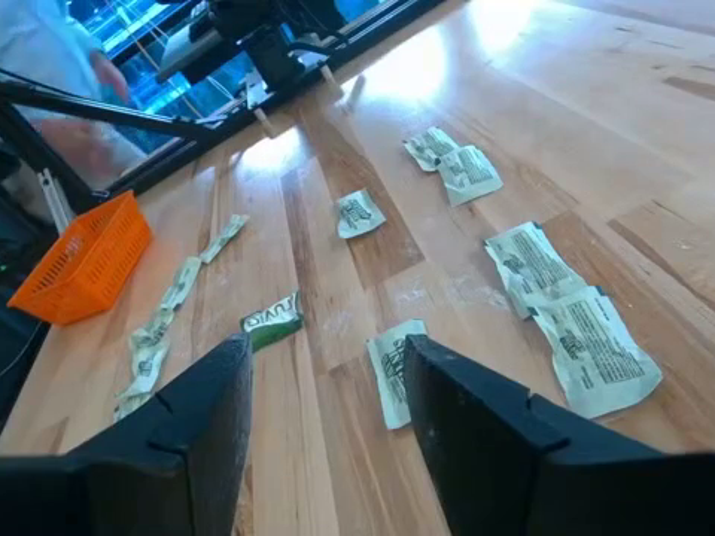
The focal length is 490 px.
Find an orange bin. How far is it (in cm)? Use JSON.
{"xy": [69, 289], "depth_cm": 47.5}
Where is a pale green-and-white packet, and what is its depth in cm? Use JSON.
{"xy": [536, 274], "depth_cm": 24.6}
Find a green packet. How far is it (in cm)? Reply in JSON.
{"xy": [271, 322], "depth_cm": 33.1}
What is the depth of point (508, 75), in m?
0.409
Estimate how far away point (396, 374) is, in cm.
24.9
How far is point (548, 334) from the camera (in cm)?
22.1
